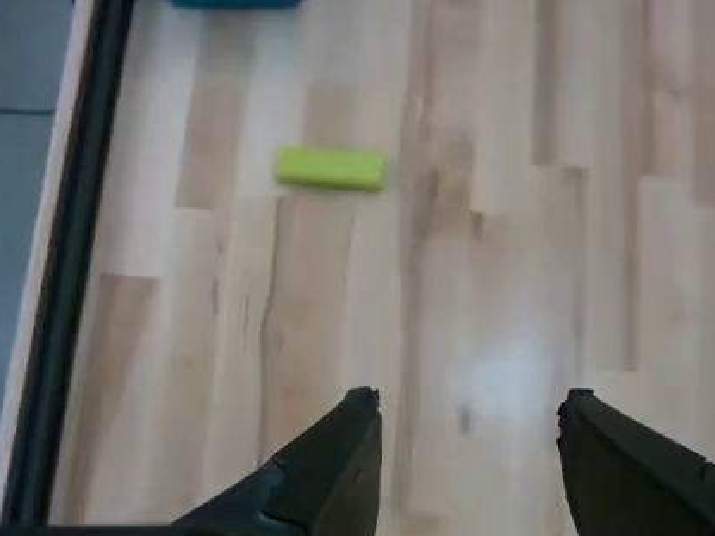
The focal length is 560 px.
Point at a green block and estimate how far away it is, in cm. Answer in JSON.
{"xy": [307, 166], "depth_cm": 40.5}
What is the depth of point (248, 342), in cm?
39.7
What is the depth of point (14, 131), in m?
1.249
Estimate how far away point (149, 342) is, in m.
0.392
